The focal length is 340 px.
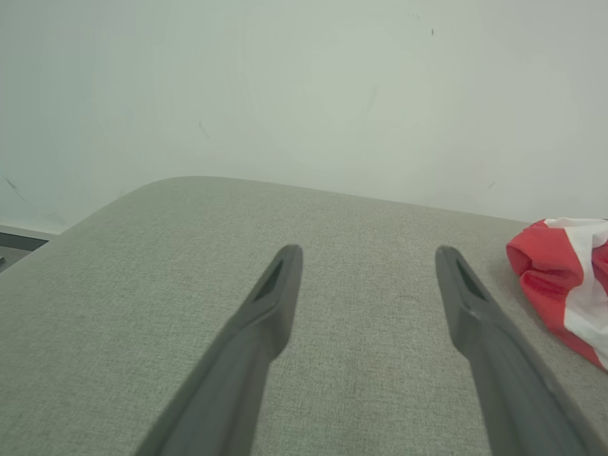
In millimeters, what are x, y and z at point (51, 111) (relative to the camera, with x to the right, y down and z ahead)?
(-499, -232, 737)

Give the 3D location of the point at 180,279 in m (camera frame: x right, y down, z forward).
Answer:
(-0.103, 0.044, 0.300)

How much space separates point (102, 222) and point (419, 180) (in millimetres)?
522

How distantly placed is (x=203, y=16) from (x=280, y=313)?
2.191 ft

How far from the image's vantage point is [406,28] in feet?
1.789

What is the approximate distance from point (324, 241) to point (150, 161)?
534mm

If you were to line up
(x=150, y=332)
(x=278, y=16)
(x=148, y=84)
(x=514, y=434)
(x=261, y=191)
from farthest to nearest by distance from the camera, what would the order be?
1. (x=148, y=84)
2. (x=278, y=16)
3. (x=261, y=191)
4. (x=150, y=332)
5. (x=514, y=434)

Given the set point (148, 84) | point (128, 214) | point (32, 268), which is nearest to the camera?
point (32, 268)

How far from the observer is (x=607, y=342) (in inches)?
8.03

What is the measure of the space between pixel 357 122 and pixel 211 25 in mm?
298

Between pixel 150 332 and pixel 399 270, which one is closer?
pixel 150 332

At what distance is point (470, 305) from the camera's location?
0.260ft

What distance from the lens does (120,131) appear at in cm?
72.8

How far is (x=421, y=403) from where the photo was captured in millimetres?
198

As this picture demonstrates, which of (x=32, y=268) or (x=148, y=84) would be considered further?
(x=148, y=84)

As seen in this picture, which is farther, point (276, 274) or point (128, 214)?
point (128, 214)

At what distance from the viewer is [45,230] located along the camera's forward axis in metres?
0.874

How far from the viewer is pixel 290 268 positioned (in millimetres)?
96

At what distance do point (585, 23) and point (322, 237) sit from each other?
575 mm

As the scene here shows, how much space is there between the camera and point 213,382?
65mm

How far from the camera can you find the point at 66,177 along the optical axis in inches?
31.45

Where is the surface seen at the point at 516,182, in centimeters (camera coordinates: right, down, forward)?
(42.2, -9.3, 60.6)

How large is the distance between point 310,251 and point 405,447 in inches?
7.71
